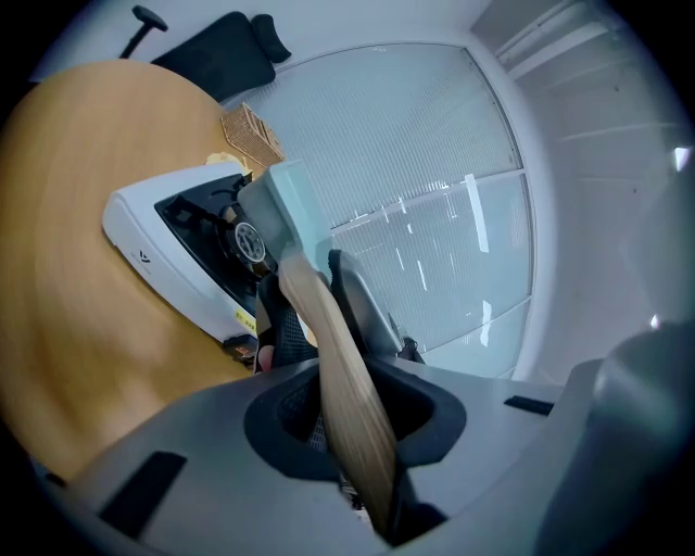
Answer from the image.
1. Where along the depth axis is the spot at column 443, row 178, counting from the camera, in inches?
29 in
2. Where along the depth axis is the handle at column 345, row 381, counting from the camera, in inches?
3 in
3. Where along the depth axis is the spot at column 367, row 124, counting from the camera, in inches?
25 in
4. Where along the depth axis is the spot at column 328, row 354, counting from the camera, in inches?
3 in
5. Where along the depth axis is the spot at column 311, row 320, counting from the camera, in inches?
4 in
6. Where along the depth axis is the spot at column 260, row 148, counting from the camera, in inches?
16 in
